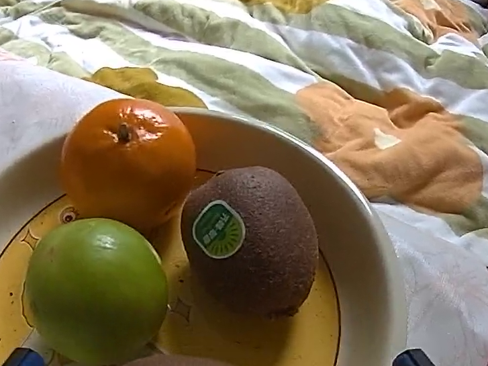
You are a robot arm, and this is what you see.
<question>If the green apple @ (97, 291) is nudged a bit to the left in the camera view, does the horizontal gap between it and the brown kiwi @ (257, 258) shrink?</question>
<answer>no</answer>
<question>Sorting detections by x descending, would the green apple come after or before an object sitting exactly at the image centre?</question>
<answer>after</answer>
